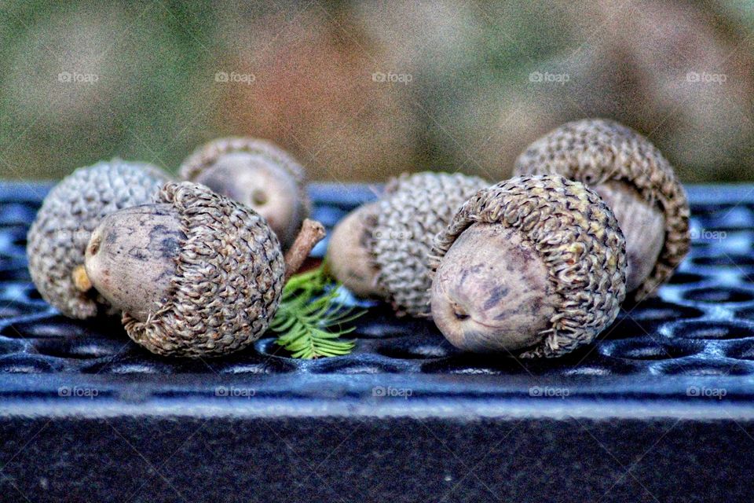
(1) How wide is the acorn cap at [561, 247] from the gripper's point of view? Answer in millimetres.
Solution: Something like 29 millimetres.
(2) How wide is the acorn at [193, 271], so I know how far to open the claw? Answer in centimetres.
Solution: roughly 2.8 centimetres
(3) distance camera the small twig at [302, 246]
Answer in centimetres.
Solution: Looks like 22.6 centimetres.
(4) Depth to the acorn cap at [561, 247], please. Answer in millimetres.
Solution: Estimated at 199 millimetres.
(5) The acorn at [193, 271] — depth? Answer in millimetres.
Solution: Depth: 203 millimetres.
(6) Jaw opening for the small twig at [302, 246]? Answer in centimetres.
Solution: roughly 0.3 centimetres
